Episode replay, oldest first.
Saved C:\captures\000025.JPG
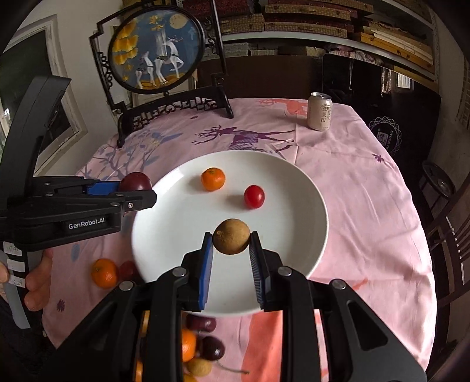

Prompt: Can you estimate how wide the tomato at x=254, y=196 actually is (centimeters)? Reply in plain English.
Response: Side to side, the width of the tomato at x=254, y=196 is about 2.8 centimetres.

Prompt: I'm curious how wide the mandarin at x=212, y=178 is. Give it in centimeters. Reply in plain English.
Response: To grasp the mandarin at x=212, y=178, the gripper must open about 3.7 centimetres.

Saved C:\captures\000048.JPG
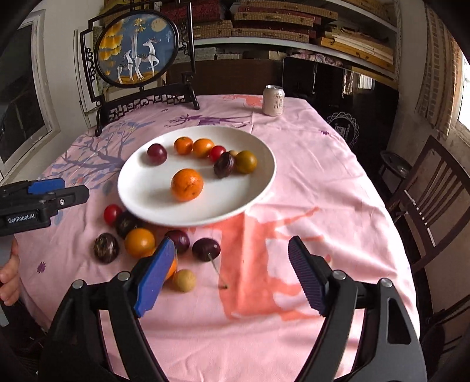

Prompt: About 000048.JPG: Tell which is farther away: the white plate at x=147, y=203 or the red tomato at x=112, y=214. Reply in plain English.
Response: Of the white plate at x=147, y=203 and the red tomato at x=112, y=214, the one farther from the camera is the white plate.

